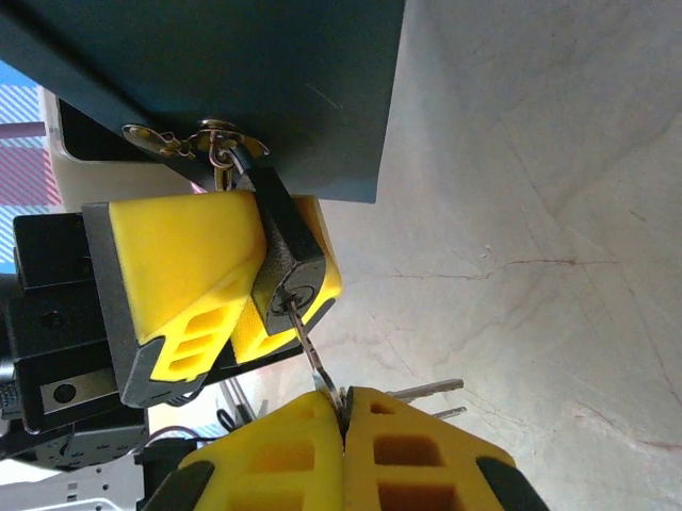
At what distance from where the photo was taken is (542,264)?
14.0cm

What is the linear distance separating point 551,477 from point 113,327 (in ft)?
0.48

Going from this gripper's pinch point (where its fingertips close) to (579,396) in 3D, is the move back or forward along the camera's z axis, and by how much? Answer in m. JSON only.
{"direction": "forward", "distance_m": 0.038}

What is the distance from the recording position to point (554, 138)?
13.3 centimetres

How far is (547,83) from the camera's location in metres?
0.13

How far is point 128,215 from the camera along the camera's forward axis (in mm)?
91

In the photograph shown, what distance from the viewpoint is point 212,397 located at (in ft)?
2.70

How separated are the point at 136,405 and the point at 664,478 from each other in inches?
5.80

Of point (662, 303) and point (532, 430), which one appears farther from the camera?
point (532, 430)

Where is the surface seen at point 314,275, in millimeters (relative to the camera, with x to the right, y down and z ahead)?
(-5, 4, 94)

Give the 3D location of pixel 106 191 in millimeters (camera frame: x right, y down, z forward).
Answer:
(-84, -24, 153)

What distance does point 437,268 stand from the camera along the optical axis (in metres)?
0.19

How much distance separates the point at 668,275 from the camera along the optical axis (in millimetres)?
106

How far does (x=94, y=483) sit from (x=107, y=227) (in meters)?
0.45

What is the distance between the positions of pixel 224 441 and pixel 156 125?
81mm

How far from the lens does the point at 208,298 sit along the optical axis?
9.2 centimetres

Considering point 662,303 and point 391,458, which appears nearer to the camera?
point 391,458

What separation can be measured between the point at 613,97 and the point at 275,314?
0.11m

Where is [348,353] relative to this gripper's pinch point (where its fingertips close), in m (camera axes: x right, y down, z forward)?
(0.007, 0.029, 0.185)

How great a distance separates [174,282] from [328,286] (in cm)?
4.1

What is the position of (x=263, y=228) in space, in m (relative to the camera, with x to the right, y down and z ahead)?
(-0.016, -0.006, 0.093)

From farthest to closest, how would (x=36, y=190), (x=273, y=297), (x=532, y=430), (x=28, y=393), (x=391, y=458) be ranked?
(x=36, y=190), (x=532, y=430), (x=28, y=393), (x=273, y=297), (x=391, y=458)

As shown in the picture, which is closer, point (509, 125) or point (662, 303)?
point (662, 303)

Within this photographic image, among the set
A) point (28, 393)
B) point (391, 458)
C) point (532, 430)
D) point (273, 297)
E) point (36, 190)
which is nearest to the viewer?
point (391, 458)

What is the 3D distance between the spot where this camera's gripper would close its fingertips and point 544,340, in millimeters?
85

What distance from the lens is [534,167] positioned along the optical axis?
14.0 centimetres

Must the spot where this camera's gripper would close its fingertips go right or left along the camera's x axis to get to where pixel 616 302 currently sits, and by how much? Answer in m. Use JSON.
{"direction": "right", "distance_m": 0.078}
